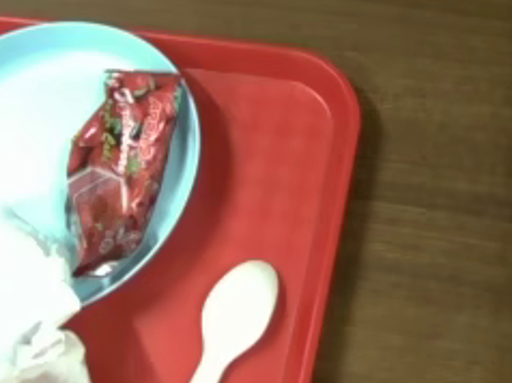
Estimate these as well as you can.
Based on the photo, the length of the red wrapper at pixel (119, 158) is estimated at 12 centimeters.
